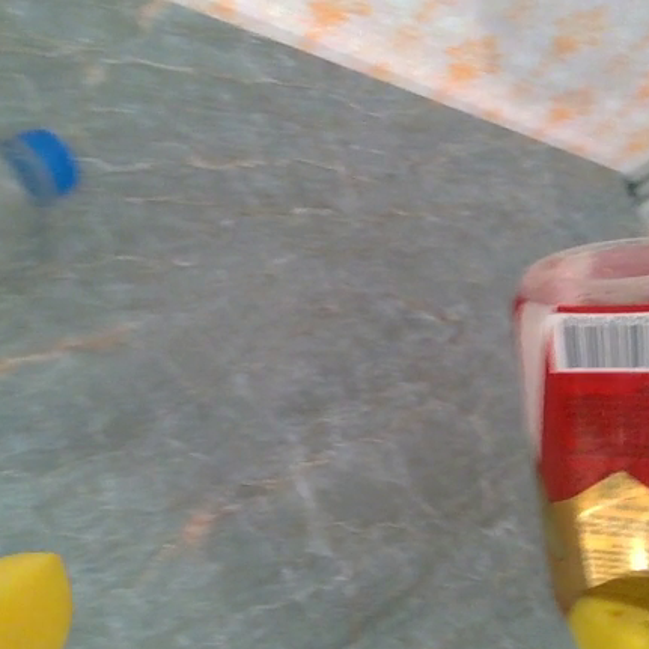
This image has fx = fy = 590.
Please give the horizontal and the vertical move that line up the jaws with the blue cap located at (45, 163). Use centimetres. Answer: left: 13.7 / up: 3.9
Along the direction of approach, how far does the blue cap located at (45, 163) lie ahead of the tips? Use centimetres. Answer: 19.4
